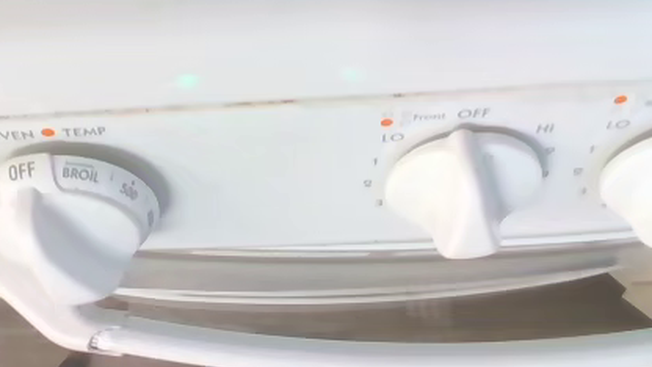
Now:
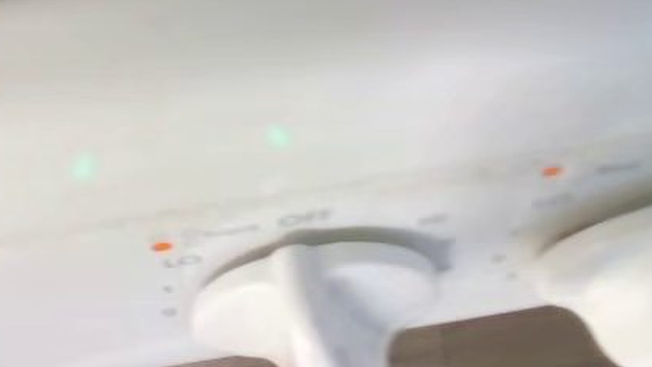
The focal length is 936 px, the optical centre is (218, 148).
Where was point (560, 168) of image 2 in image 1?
[625, 98]
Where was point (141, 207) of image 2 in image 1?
[388, 88]
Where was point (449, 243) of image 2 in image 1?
[551, 151]
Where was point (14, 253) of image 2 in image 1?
[307, 112]
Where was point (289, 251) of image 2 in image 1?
[461, 132]
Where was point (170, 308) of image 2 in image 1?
[369, 179]
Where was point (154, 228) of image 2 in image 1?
[387, 106]
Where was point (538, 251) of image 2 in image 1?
[603, 164]
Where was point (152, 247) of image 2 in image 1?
[381, 121]
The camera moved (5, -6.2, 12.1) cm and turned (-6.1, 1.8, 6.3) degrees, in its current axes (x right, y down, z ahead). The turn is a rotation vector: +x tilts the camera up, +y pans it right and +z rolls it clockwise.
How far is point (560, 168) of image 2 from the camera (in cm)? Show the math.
Match in image 1: (625, 98)
Lens distortion: small
Corrected for the turn = (625, 98) rotated by (6.1, -1.8, -6.3) degrees = (583, -44)
Parallax in y = -44 − 168 = -212 px
Pixels from centre = -44 − 148 = -192 px
Depth = (focal length × move down − pixels from centre × move ahead) ÷ parallax = (936 × (-6.2) − (-192) × 12.1) ÷ (-212) = (-5803.2 − (-2323.2)) ÷ (-212) = -3480 ÷ (-212) = 16.4 cm
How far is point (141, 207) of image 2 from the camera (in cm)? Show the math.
Match in image 1: (388, 88)
Lens distortion: small
Corrected for the turn = (388, 88) rotated by (6.1, -1.8, -6.3) degrees = (347, -29)
Parallax in y = -29 − 207 = -236 px
Pixels from centre = -29 − 148 = -177 px
Depth = (focal length × move down − pixels from centre × move ahead) ÷ parallax = (936 × (-6.2) − (-177) × 12.1) ÷ (-236) = (-5803.2 − (-2141.7)) ÷ (-236) = -3661.5 ÷ (-236) = 15.5 cm
